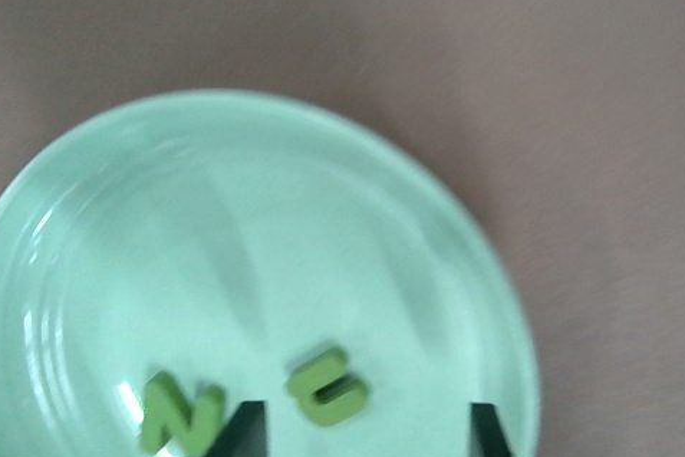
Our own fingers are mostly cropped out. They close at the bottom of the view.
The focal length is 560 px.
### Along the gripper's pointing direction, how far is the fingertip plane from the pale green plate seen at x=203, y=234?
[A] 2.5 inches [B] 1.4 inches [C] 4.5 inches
B

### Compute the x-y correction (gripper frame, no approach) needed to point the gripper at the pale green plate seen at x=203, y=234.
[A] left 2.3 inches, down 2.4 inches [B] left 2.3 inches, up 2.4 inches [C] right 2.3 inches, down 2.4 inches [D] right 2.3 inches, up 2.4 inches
B

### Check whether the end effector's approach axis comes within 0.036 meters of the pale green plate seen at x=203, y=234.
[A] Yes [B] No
B

